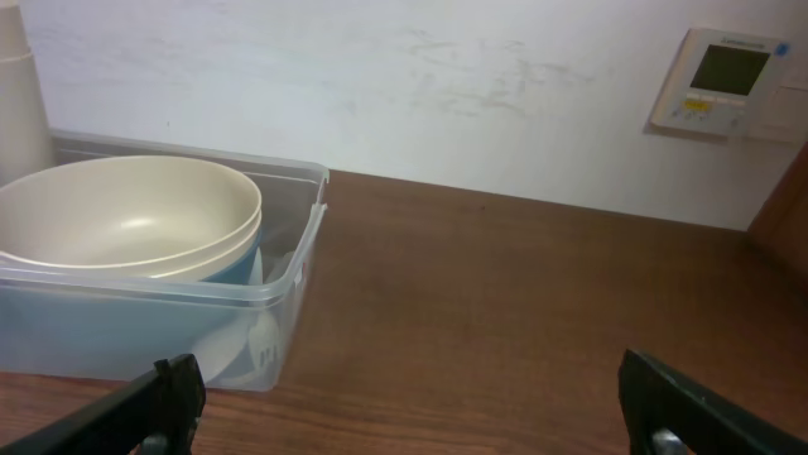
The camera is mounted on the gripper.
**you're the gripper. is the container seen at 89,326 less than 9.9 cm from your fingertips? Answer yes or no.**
no

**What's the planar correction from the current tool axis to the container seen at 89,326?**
left: 17.9 cm, down: 7.8 cm

